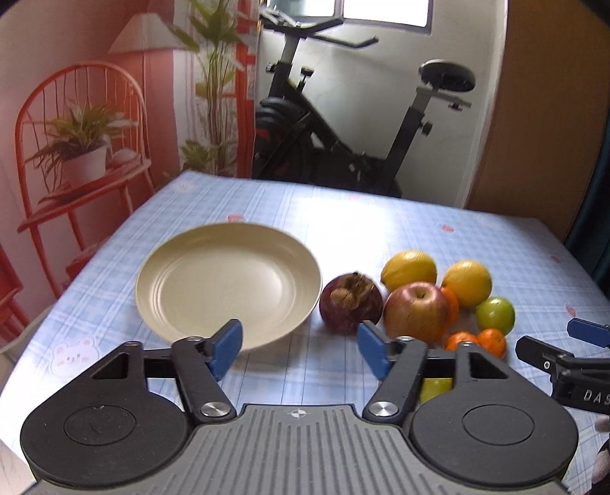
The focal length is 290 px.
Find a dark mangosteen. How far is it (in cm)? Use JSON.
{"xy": [351, 303], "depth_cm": 22.8}
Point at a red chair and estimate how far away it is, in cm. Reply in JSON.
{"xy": [112, 178], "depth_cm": 65.4}
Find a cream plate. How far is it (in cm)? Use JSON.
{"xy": [229, 286], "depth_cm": 29.7}
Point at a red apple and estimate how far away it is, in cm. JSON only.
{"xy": [416, 312], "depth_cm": 21.9}
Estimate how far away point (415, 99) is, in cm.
81.2
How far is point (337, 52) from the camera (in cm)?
107.4
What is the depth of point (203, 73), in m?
0.759
